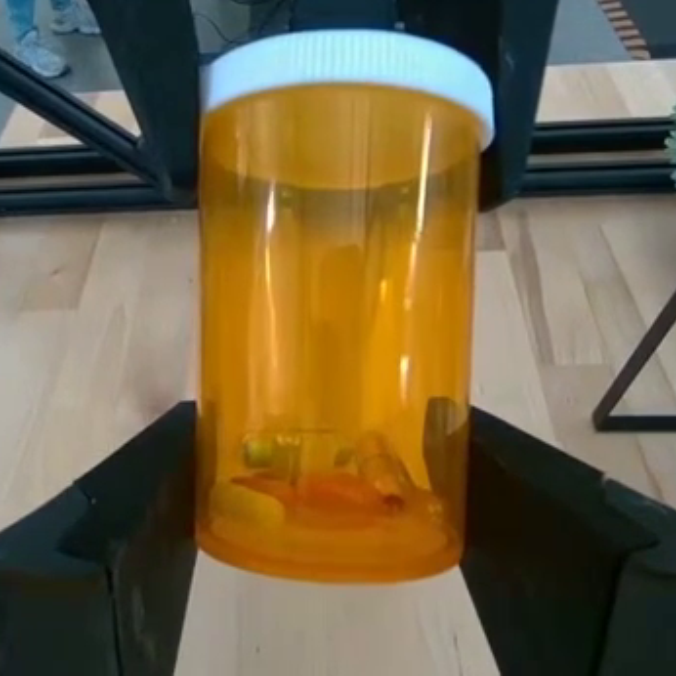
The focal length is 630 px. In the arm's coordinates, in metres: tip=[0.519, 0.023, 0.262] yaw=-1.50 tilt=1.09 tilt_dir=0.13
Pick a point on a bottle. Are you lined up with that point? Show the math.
Bottle: at (346, 112)
Where the gripper would land if lowered straight down: (332, 426)
Offset right in the image ~ 0.004 m
Offset up in the image ~ 0.013 m
Image right, in the arm's axes = (cos(yaw), sin(yaw)) = (cos(-1.50), sin(-1.50)) = (0.071, -0.997)
Image up, in the arm's axes = (-sin(yaw), cos(yaw)) = (0.997, 0.071)
Move = offset right * image right + offset up * image up = 0.004 * (0.071, -0.997) + 0.013 * (0.997, 0.071) = (0.013, -0.003) m
Goal = tip + move = (0.519, 0.023) + (0.013, -0.003) = (0.532, 0.020) m
Length of the move = sqrt(0.013**2 + (-0.003)**2) = 0.013 m
Lined up (within 0.02 m)? 0.013 < 0.02, so yes
